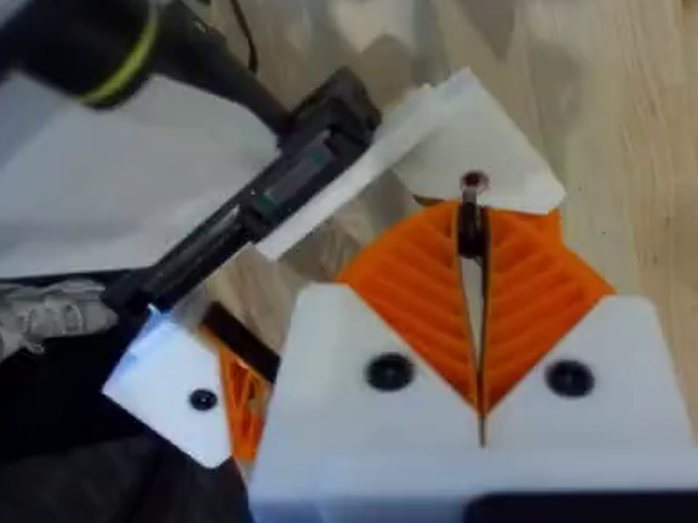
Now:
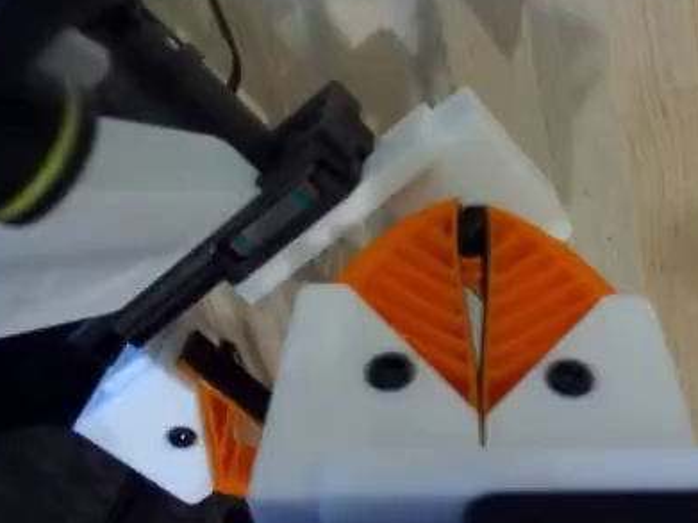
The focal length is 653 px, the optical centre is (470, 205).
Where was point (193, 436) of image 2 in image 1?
[214, 399]
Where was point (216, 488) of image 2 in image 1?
[234, 454]
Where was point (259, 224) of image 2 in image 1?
[279, 185]
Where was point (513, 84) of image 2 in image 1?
[508, 85]
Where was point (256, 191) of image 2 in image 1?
[277, 153]
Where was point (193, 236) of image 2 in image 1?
[220, 193]
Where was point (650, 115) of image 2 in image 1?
[639, 112]
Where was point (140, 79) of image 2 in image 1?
[172, 54]
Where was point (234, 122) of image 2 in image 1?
[255, 95]
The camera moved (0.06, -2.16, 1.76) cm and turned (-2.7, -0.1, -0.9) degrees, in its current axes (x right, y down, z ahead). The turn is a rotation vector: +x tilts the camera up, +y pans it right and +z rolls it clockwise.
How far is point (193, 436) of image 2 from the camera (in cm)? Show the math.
In image 1: (214, 399)
Lens distortion: small
Without the rotation = (214, 399) rotated by (2.7, 0.1, 0.9) degrees = (216, 362)
Parallax in y = 362 - 436 = -74 px
Pixels from centre = 362 - 205 = 157 px
Depth = (focal length * move down - pixels from centre * move ahead) / parallax = (653 * (-2.16) - 157 * 1.76) / (-74) = (-1410.48 - 276.32) / (-74) = -1686.8 / (-74) = 22.8 cm
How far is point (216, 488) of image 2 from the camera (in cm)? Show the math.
In image 1: (234, 454)
Lens distortion: small
Without the rotation = (234, 454) rotated by (2.7, 0.1, 0.9) degrees = (236, 416)
Parallax in y = 416 - 488 = -72 px
Pixels from centre = 416 - 205 = 211 px
Depth = (focal length * move down - pixels from centre * move ahead) / parallax = (653 * (-2.16) - 211 * 1.76) / (-72) = (-1410.48 - 371.36) / (-72) = -1781.84 / (-72) = 24.7 cm
